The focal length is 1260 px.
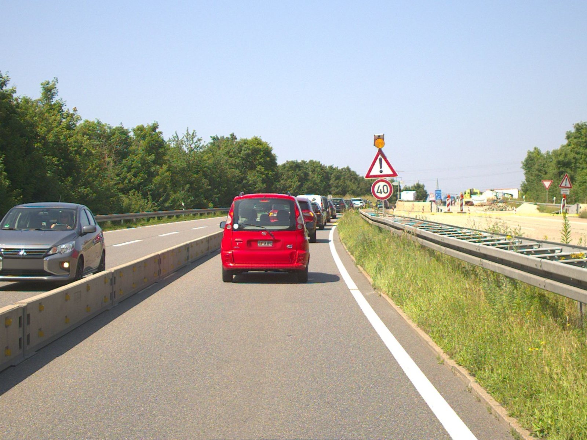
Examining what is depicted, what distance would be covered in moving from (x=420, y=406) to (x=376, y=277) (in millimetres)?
15394

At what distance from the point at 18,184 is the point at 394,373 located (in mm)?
42749

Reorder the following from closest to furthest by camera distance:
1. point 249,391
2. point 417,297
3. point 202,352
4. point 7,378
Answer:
point 249,391, point 7,378, point 202,352, point 417,297

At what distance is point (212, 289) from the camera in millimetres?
21411

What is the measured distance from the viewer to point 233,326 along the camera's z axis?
1534cm

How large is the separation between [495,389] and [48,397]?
345 centimetres

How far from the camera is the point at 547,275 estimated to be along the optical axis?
12.6m

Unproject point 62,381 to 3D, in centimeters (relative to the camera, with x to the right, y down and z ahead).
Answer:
(-196, 136, 1065)

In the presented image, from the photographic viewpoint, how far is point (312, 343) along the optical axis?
1364cm

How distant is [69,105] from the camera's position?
7153cm

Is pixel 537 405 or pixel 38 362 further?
pixel 38 362

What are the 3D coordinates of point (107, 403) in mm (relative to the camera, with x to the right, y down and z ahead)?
(-1396, 1370, 9445)

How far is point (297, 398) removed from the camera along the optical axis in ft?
32.3

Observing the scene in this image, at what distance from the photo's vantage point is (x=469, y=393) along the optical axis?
392 inches

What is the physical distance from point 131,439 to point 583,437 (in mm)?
2857

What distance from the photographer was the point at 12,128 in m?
56.9

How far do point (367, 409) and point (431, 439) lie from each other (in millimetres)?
1363

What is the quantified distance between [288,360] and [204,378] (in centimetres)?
149

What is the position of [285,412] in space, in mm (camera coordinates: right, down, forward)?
(-55, 1390, 9133)

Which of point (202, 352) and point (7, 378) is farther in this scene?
point (202, 352)

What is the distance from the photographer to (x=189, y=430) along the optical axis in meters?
8.39

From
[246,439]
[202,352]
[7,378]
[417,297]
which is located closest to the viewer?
[246,439]

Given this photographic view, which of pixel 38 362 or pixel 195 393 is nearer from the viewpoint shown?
pixel 195 393
